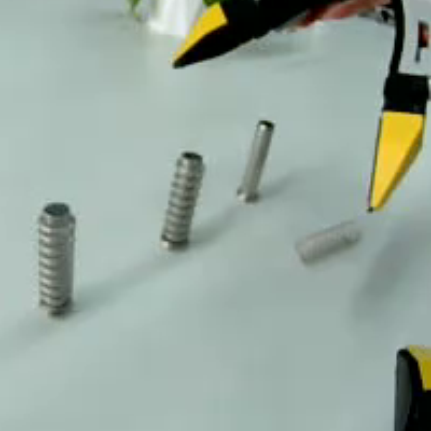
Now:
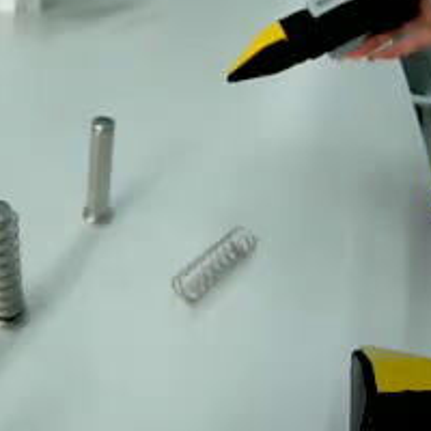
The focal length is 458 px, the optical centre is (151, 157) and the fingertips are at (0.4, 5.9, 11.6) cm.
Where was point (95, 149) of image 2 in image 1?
[256, 144]
